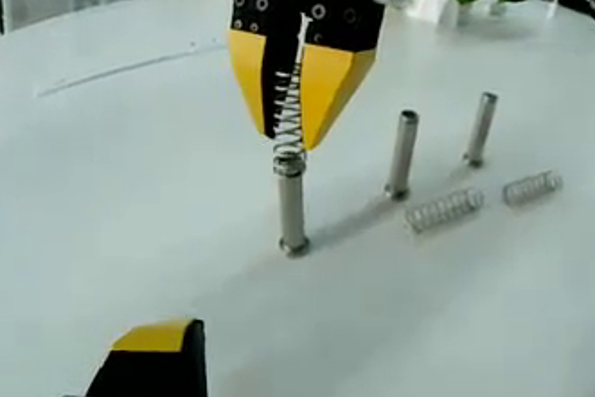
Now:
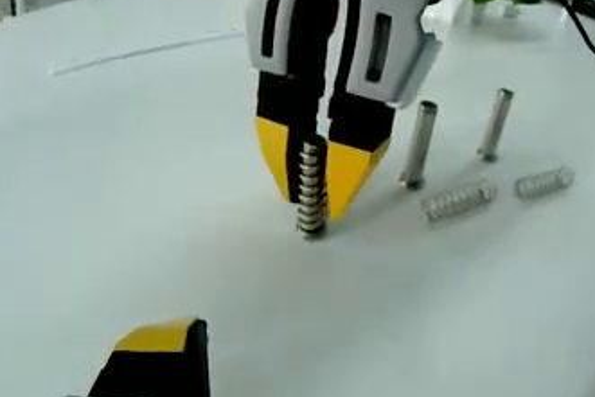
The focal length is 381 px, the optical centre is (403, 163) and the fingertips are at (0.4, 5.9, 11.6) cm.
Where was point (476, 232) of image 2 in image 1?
[465, 240]
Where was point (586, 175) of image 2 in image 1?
[576, 176]
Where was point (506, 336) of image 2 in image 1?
[497, 346]
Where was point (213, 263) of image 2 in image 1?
[206, 277]
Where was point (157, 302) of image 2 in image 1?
[153, 316]
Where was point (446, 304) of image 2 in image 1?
[435, 316]
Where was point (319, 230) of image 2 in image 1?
[304, 247]
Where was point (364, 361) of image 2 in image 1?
[356, 373]
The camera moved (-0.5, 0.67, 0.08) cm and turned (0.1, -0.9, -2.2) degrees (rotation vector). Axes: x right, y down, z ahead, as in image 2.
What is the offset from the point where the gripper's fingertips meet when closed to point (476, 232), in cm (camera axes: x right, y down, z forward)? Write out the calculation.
Same point in image 1: (465, 240)
Lens distortion: small
Corrected for the turn = (465, 240) rotated by (-0.1, 0.9, 2.2) degrees = (468, 243)
Parallax in y = 243 - 232 = 11 px
Pixels from centre = 243 - 163 = 80 px
Depth = (focal length × move down - pixels from centre × move ahead) / parallax = (381 × 0.67 - 80 × 0.08) / 11 = (255.27 - 6.4) / 11 = 248.87 / 11 = 22.6 cm
Right of the camera = (x - centre x) × depth / focal length = (476 - 403) × 22.6 / 381 = 4.3 cm
Down from the camera = (y - centre y) × depth / focal length = (232 - 163) × 22.6 / 381 = 4.1 cm
From the fingertips = (right, down, depth) - fingertips = (4.3, 4.1, 22.6) - (0.4, 5.9, 11.6) = (3.9, -1.8, 11.0) cm
Is that point where the fingertips would close? no
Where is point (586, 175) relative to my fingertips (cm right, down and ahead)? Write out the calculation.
Same point in image 1: (576, 176)
Lens distortion: too large to triangulate
Estimated depth ≈ 30.9 cm
Right of the camera ≈ 16.2 cm
Down from the camera ≈ 1.0 cm
From the fingertips = (right, down, depth) - fingertips = (16.2, 1.0, 30.9) - (0.4, 5.9, 11.6) = (15.8, -4.9, 19.3) cm
Is that point where the fingertips would close? no
